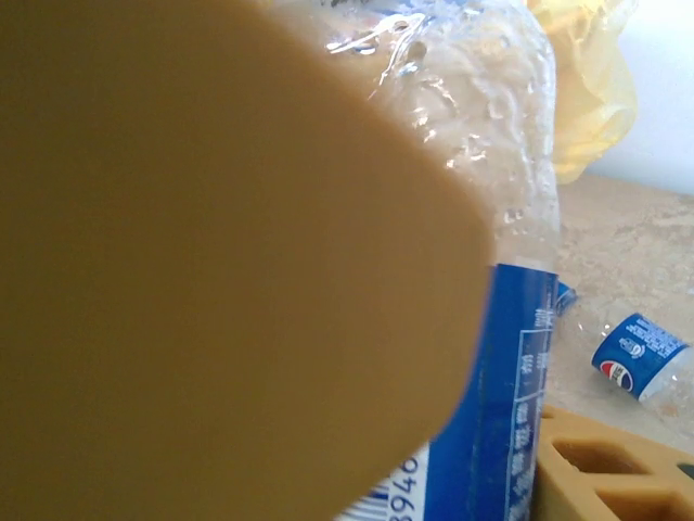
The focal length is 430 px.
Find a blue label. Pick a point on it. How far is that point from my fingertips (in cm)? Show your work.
Where the fingertips would meet: pixel (347, 412), depth ≈ 9.4 cm
Blue label: pixel (637, 350), depth ≈ 32.6 cm
Ahead = object depth - fingertip depth = 32.6 - 9.4 = 23.2 cm
Right of the fingertips ≈ 22.5 cm
Down from the fingertips ≈ 3.7 cm
Total distance = sqrt(ahead^2 + right^2 + down^2) = sqrt(23.2^2 + 22.5^2 + 3.7^2) = 32.5 cm
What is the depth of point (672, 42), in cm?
44.9
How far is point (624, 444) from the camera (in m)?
0.070
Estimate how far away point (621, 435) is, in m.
0.069
